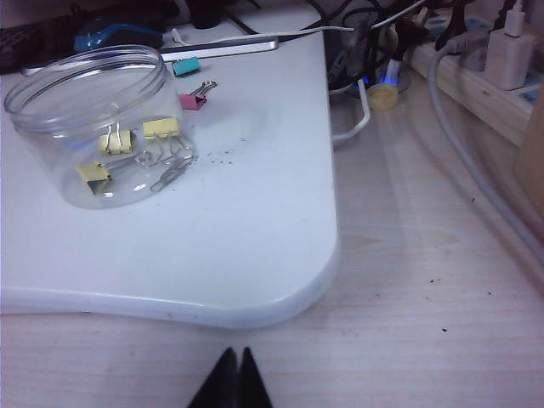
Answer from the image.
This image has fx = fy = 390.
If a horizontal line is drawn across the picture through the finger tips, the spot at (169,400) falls below it.
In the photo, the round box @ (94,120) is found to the left of the gripper.
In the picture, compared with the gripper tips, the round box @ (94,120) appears higher.
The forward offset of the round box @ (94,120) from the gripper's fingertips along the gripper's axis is 15.2 cm.
